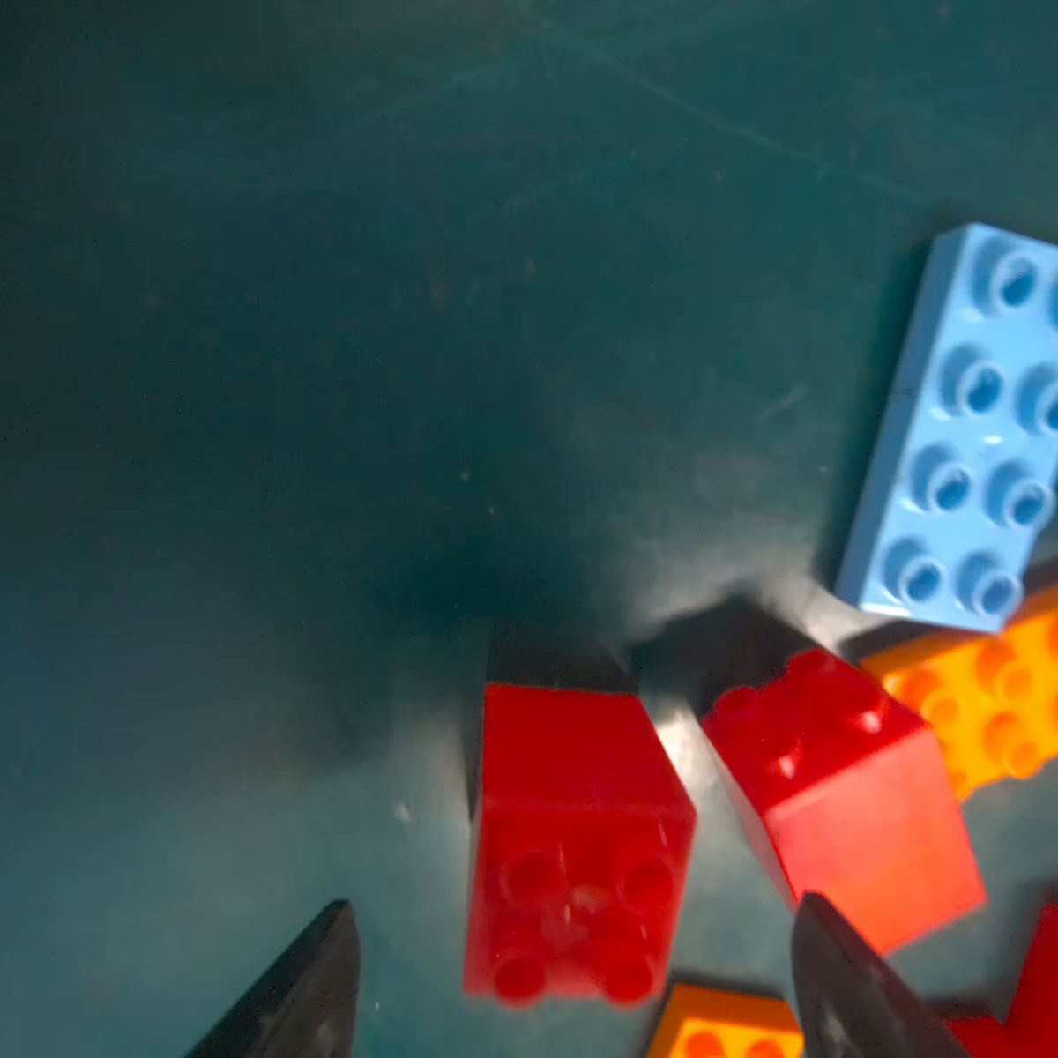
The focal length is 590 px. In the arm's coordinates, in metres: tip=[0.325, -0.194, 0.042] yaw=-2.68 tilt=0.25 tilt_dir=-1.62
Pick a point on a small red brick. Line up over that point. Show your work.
Small red brick: at (577, 823)
Where the gripper would land: (575, 898)
Offset right in the image ~ 0.000 m
Offset up in the image ~ 0.017 m
Image right, in the arm's axes = (cos(yaw), sin(yaw)) = (cos(-2.68), sin(-2.68)) = (-0.895, -0.445)
Image up, in the arm's axes = (-sin(yaw), cos(yaw)) = (0.445, -0.895)
Move = offset right * image right + offset up * image up = 0.000 * (-0.895, -0.445) + 0.017 * (0.445, -0.895) = (0.008, -0.015) m
Target = tip + move = (0.325, -0.194) + (0.008, -0.015) = (0.333, -0.209) m
Distance to move = sqrt(0.008**2 + (-0.015)**2) = 0.017 m
Lined up already (within 0.02 m)? 0.017 < 0.02, so yes
